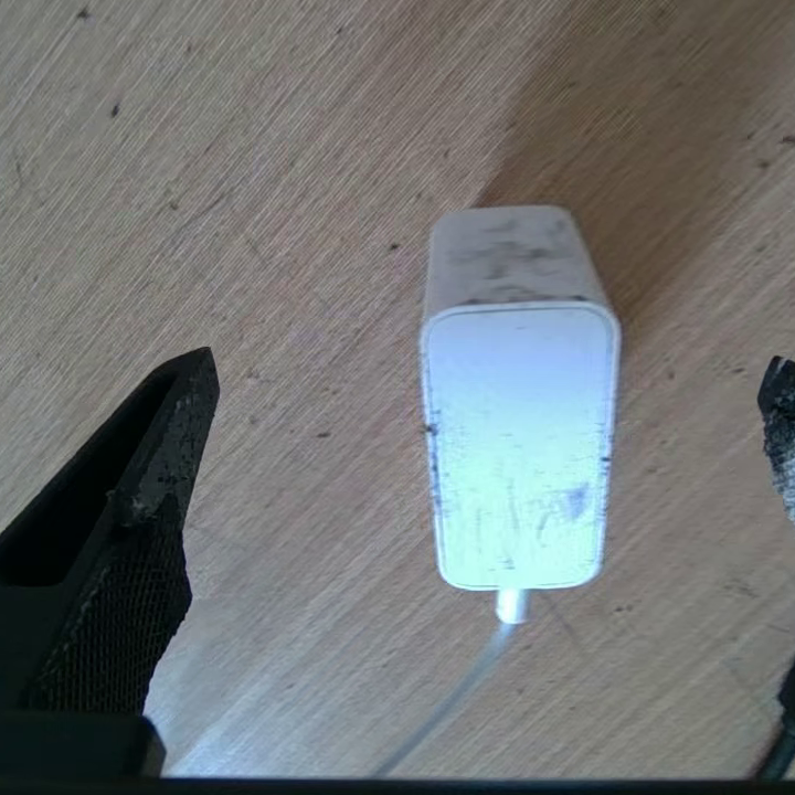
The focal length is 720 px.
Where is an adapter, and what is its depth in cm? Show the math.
Location: (521, 442)
Edges: (423, 415), (615, 415)
Size in pixels = 615 - 423 = 192 px
Actual size ≈ 2.9 cm
Distance from the camera = focal length × actual size / size in pixels = 720 × 2.9 / 192 = 10.9 cm
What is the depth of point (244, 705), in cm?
18.9
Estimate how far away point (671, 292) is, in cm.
15.4
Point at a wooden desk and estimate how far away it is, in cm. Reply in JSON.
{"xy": [53, 220], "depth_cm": 15.8}
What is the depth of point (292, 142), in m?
0.15
